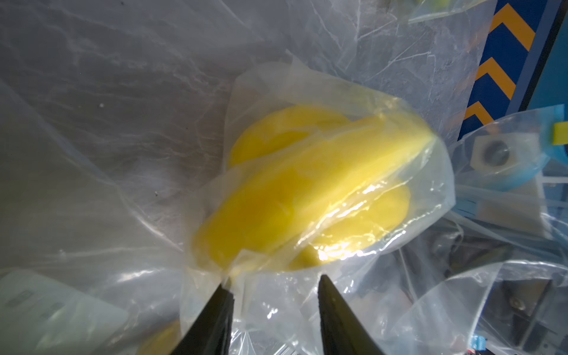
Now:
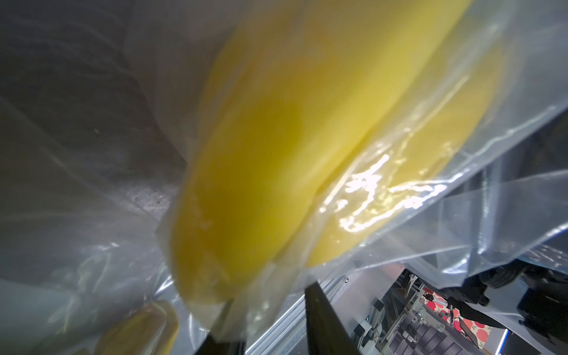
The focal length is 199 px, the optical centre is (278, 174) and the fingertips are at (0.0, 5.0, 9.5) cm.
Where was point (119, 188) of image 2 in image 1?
[164, 229]
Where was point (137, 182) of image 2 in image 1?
[177, 226]
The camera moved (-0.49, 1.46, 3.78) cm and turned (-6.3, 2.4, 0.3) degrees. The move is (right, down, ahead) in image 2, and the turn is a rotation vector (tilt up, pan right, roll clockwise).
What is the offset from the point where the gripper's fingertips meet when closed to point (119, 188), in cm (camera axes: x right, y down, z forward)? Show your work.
In image 1: (164, 229)
Lens distortion: small
Without the rotation = (164, 229) rotated by (6.3, -2.4, -0.3) degrees = (156, 208)
Shift in x = 156 - 119 = 37 px
Pixels from centre = 156 - 278 = -122 px
Depth = (focal length * move right - pixels from centre * move ahead) / shift = (199 * (-0.49) - (-122) * 3.78) / 37 = (-97.51 - (-461.16)) / 37 = 363.65 / 37 = 9.8 cm
Right of the camera = (x - centre x) * depth / focal length = (119 - 278) * 9.8 / 199 = -7.8 cm
Down from the camera = (y - centre y) * depth / focal length = (188 - 174) * 9.8 / 199 = 0.7 cm
Offset = (right, down, depth) - fingertips = (-7.8, 0.7, 9.8) - (0.0, 5.0, 9.5) = (-7.8, -4.3, 0.3) cm
Between the fingers? no
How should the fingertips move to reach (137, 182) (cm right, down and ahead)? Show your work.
In image 1: (177, 226)
Lens distortion: small
Without the rotation = (177, 226) rotated by (6.3, -2.4, -0.3) degrees = (169, 205)
Shift in x = 169 - 137 = 32 px
Pixels from centre = 169 - 278 = -109 px
Depth = (focal length * move right - pixels from centre * move ahead) / shift = (199 * (-0.49) - (-109) * 3.78) / 32 = (-97.51 - (-412.02)) / 32 = 314.51 / 32 = 9.8 cm
Right of the camera = (x - centre x) * depth / focal length = (137 - 278) * 9.8 / 199 = -6.9 cm
Down from the camera = (y - centre y) * depth / focal length = (182 - 174) * 9.8 / 199 = 0.4 cm
Offset = (right, down, depth) - fingertips = (-6.9, 0.4, 9.8) - (0.0, 5.0, 9.5) = (-6.9, -4.6, 0.3) cm
Between the fingers? no
